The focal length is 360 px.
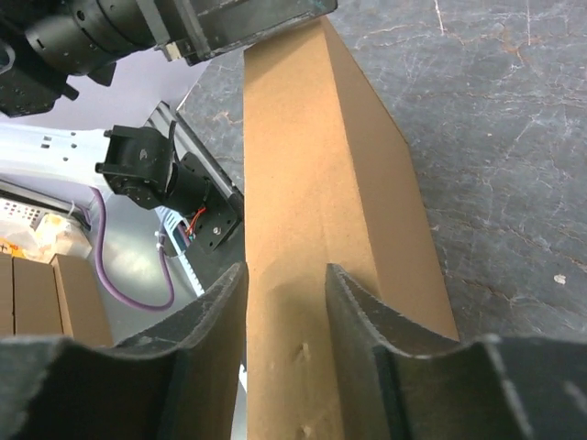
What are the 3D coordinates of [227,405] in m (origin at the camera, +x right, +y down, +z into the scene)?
(-0.018, 0.053, 0.101)

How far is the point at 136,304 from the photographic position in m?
0.401

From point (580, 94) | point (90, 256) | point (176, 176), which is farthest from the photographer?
point (90, 256)

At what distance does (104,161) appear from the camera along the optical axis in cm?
41.2

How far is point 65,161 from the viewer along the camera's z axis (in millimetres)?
405

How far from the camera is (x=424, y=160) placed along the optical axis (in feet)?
1.145

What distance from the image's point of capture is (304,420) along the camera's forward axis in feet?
0.432

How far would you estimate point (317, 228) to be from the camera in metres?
0.168

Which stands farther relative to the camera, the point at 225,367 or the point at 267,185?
the point at 267,185

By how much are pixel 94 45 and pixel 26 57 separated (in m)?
0.057

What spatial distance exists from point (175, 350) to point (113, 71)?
301mm

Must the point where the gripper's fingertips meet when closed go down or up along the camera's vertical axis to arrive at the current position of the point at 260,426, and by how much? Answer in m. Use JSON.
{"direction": "down", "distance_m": 0.061}

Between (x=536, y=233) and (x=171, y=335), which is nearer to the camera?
(x=171, y=335)

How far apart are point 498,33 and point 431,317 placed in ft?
0.977

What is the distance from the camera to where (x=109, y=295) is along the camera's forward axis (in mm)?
610

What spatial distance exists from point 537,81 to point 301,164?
25.9cm

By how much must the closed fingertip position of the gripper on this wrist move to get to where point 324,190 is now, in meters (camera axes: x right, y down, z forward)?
(0.018, -0.036, 0.026)

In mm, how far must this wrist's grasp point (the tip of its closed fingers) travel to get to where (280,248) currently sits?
25

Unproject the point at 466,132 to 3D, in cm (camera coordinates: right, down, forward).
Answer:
(16.3, -8.3, 33.2)

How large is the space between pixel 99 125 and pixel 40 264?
282 millimetres

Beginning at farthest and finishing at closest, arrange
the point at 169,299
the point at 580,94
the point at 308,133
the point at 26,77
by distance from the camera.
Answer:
the point at 169,299, the point at 580,94, the point at 26,77, the point at 308,133

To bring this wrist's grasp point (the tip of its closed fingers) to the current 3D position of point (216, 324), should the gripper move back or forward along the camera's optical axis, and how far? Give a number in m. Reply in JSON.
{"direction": "back", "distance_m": 0.061}

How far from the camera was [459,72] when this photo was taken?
0.356 m

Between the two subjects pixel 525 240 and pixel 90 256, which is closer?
pixel 525 240

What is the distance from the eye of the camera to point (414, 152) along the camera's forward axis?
35.8 cm

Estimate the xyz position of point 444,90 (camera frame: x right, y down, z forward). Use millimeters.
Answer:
(154, -132, 360)

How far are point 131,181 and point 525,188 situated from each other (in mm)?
401
